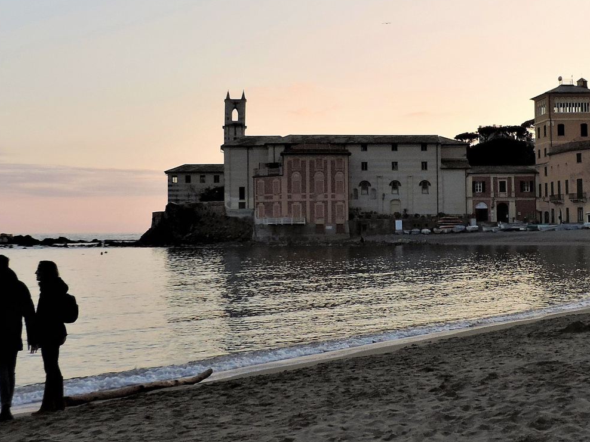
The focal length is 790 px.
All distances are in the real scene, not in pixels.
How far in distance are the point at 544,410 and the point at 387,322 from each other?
1164 centimetres

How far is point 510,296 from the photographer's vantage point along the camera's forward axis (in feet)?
77.9

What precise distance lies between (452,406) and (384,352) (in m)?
5.19

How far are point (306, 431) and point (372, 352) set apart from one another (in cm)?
637

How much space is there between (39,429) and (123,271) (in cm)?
4211

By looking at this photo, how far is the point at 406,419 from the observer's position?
755 centimetres

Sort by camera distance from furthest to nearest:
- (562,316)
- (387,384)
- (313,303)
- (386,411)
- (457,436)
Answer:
1. (313,303)
2. (562,316)
3. (387,384)
4. (386,411)
5. (457,436)

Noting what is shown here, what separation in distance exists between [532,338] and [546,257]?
3490 cm

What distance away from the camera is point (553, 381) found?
28.4 ft

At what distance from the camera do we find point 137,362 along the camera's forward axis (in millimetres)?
14965

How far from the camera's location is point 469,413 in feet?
24.6

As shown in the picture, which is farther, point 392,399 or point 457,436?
point 392,399

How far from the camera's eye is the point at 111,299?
30390 millimetres

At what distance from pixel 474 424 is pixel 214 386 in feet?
15.2

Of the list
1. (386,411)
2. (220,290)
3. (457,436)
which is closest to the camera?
(457,436)

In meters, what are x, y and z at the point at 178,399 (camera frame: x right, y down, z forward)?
(-1.39, 2.18, 9.98)

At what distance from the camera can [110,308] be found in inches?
1041

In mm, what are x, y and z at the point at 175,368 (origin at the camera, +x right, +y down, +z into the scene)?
(-1906, 2415, 13418)

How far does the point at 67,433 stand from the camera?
8301mm

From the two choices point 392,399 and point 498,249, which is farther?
point 498,249

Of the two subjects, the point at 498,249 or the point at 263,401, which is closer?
the point at 263,401

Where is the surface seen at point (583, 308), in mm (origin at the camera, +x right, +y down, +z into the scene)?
(7002, 2127, 18609)

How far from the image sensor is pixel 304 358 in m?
13.9
